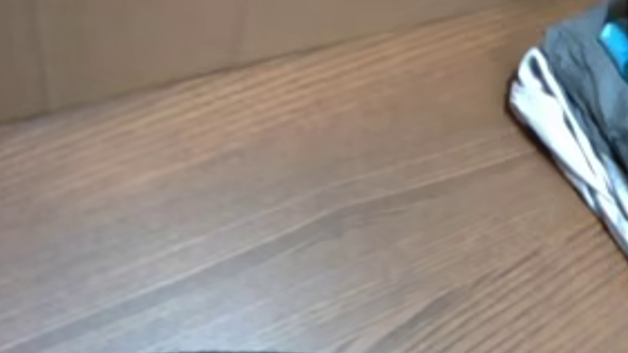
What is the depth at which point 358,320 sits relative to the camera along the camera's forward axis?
56.5 centimetres

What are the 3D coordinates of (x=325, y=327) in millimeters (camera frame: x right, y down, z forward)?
(10, 114, 558)

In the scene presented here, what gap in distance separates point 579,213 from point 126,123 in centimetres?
40.2

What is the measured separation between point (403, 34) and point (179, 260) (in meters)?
0.31

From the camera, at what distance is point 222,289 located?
0.56 m

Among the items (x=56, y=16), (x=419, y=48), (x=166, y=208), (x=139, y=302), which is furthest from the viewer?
(x=419, y=48)

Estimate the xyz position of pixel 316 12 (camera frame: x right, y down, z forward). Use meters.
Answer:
(0.004, -0.138, 0.627)

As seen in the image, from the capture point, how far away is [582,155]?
649 mm

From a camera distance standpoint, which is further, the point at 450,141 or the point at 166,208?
the point at 450,141

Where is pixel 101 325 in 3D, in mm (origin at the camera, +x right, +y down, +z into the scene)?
(-140, 101, 531)

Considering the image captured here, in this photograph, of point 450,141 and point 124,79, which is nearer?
point 124,79

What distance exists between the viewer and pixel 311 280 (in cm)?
57.4

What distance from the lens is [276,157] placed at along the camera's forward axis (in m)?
0.62

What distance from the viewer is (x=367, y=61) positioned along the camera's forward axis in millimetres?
690

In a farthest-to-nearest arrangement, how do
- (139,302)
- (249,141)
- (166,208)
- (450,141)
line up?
(450,141) → (249,141) → (166,208) → (139,302)

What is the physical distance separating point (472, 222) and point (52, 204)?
1.073 feet

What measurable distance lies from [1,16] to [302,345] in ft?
0.95

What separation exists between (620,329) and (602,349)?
2.9 centimetres

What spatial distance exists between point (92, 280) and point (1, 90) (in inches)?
5.65

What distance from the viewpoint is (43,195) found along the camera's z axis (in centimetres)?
56.8

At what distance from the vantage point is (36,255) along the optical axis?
0.55 meters

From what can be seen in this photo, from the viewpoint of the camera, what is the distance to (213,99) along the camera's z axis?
63.6 centimetres
